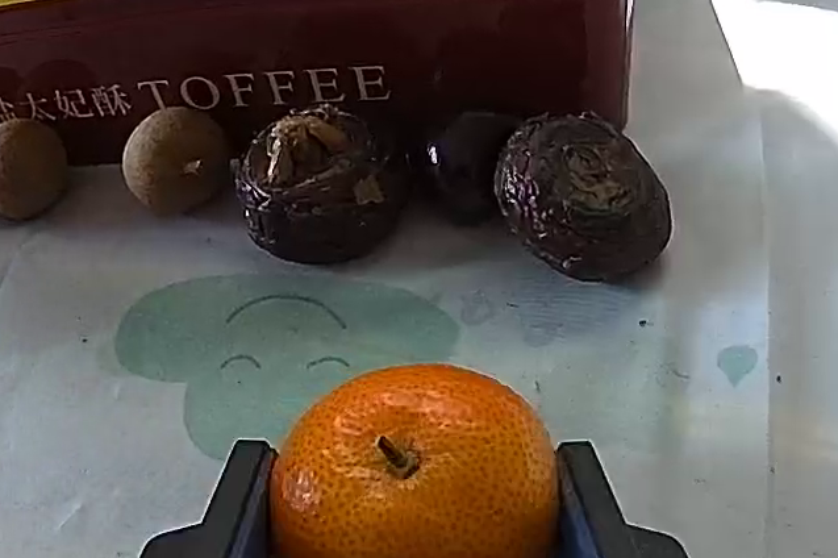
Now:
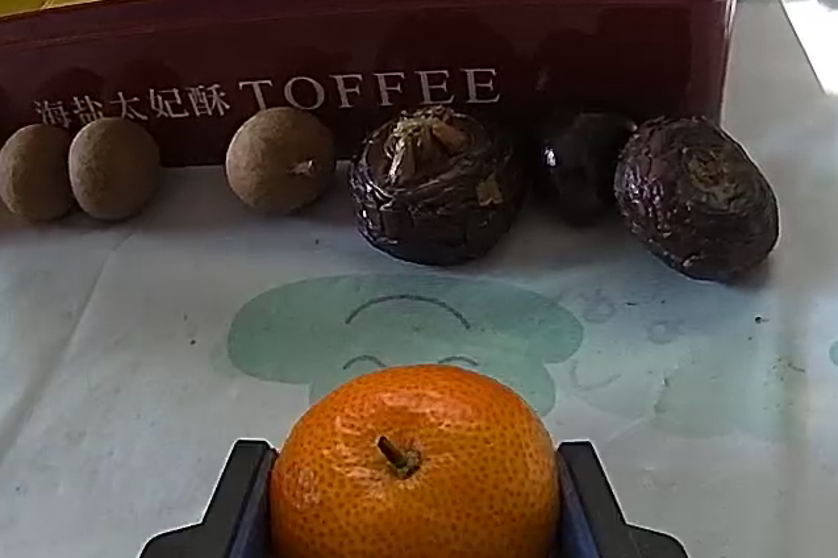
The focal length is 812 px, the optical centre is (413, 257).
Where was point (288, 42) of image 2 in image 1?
[192, 41]
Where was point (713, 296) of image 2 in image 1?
[598, 299]
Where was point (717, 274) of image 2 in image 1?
[600, 276]
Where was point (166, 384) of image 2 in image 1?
[56, 381]
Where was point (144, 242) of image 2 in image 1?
[49, 241]
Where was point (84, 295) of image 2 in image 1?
out of view
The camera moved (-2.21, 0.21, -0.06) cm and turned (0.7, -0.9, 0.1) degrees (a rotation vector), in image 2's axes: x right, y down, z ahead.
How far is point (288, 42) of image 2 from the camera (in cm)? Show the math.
In image 1: (192, 41)
Lens distortion: too large to triangulate
Depth by eye ≈ 17.6 cm
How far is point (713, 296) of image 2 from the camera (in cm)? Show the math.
In image 1: (598, 299)
Lens distortion: too large to triangulate
Depth by eye ≈ 15.7 cm
